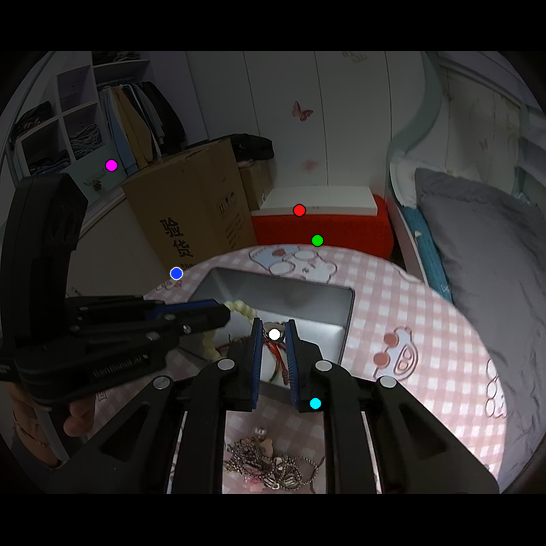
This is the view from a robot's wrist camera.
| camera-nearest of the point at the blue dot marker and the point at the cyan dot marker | The point at the cyan dot marker |
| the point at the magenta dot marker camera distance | 27.7 inches |
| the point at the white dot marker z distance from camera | 4.8 inches |
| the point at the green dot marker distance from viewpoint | 43.5 inches |
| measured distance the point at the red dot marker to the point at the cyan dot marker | 42.3 inches |
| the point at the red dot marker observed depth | 41.9 inches |
